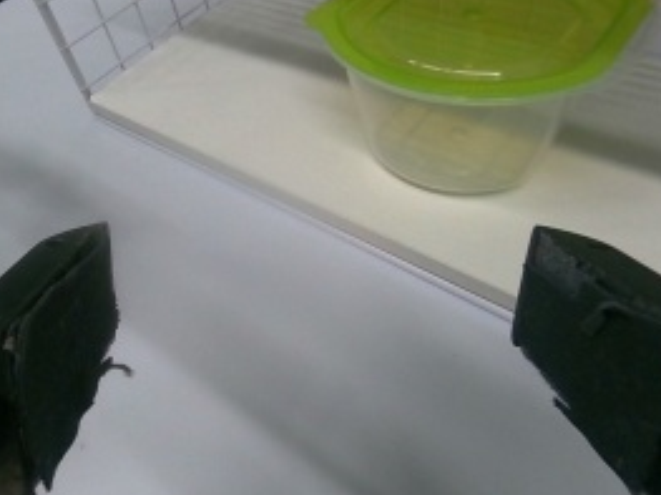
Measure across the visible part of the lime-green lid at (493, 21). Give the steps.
Physical span ≈ 10.8 cm
Edges: (307, 21), (642, 21)
Span in the image = 642 − 307 = 335 px
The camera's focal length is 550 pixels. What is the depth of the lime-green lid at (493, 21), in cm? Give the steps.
Distance = focal length × physical span / span in the image = 550 × 10.8 / 335 = 17.7 cm
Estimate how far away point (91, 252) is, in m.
0.075
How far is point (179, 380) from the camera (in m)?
0.203
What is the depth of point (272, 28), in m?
0.324
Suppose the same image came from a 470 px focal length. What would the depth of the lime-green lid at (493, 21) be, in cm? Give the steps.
Distance = focal length × physical span / span in the image = 470 × 10.8 / 335 = 15.2 cm
